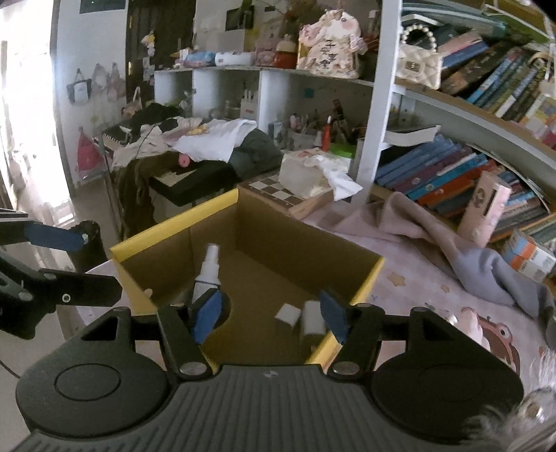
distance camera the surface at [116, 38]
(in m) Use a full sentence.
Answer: In camera coordinates, the surface at [116, 38] has a depth of 1.570 m.
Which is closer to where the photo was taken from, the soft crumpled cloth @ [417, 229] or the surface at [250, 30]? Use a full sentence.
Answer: Of the two, the soft crumpled cloth @ [417, 229] and the surface at [250, 30], the one nearest the camera is the soft crumpled cloth @ [417, 229].
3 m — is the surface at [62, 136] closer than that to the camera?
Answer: yes
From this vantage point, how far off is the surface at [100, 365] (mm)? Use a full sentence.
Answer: The surface at [100, 365] appears at a camera distance of 49 mm.
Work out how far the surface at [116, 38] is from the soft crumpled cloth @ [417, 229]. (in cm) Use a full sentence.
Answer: In the real scene, the surface at [116, 38] and the soft crumpled cloth @ [417, 229] are separated by 269.4 cm, point to point.
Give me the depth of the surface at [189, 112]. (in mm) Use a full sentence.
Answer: Seen from the camera, the surface at [189, 112] lies at a depth of 1050 mm.
